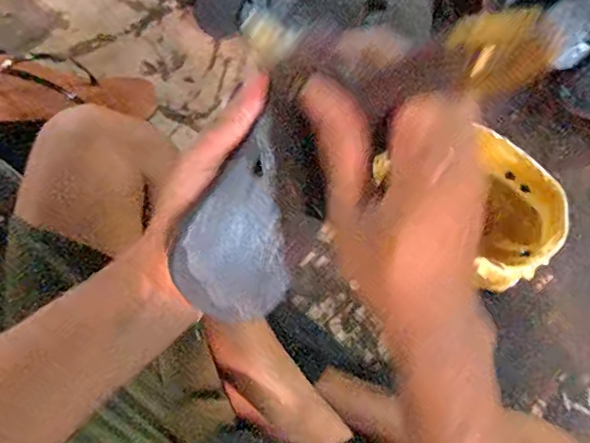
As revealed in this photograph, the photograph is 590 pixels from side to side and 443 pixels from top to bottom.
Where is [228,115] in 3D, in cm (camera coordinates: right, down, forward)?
(-3.5, -5.8, 28.8)

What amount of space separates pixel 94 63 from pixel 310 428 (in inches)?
22.29

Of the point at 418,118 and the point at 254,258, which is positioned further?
the point at 254,258

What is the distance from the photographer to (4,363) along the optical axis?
312mm

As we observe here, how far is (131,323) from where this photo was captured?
31.3cm

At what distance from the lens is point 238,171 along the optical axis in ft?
0.895

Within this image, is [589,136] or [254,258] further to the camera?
[589,136]

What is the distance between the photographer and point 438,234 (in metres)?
0.234

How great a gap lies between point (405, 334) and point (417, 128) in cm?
9.7

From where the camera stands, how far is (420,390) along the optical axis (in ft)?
0.791

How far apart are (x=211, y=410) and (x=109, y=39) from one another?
0.540 meters

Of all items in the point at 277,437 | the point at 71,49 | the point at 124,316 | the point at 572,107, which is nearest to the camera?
the point at 124,316

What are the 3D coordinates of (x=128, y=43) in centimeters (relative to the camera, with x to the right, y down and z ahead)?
(-22.6, -24.6, 74.2)

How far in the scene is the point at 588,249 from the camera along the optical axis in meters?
0.576

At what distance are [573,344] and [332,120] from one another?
46.0cm

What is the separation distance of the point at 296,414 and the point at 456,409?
266 mm

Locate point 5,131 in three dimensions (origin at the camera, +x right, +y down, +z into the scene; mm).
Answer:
(-346, -110, 667)

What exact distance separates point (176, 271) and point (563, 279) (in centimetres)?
47.6

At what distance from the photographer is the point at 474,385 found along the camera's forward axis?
0.237 metres

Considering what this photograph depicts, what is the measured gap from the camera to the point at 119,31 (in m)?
0.750

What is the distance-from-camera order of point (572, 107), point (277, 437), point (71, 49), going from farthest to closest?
point (71, 49) → point (572, 107) → point (277, 437)

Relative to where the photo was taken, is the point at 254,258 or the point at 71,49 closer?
the point at 254,258

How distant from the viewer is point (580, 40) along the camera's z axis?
576 millimetres
